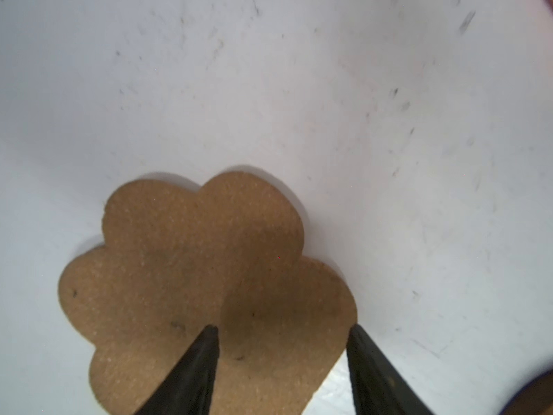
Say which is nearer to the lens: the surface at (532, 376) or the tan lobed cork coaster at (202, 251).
the tan lobed cork coaster at (202, 251)
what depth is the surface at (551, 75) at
10.8 cm
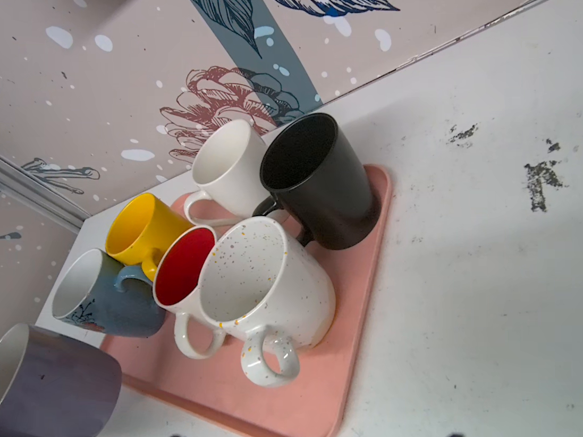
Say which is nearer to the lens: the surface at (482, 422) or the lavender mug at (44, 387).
the surface at (482, 422)
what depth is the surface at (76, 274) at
44.1 cm
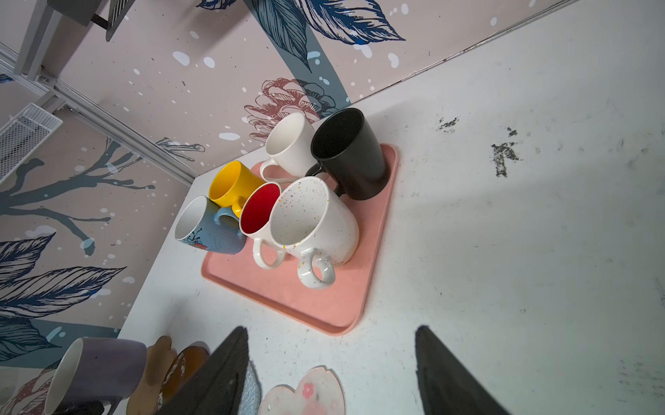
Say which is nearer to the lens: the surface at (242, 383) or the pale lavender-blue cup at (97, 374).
the surface at (242, 383)
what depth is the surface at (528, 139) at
26.8 cm
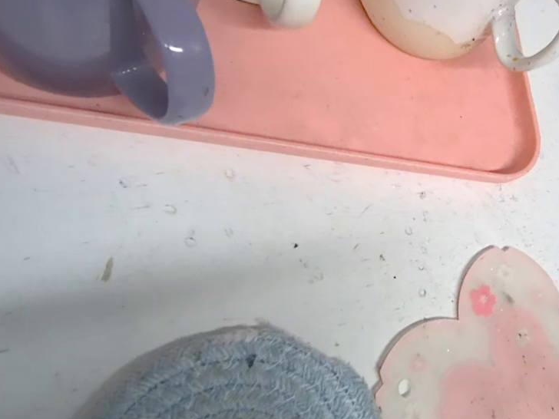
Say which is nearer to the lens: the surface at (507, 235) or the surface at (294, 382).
the surface at (294, 382)
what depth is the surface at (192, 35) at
17.0 cm
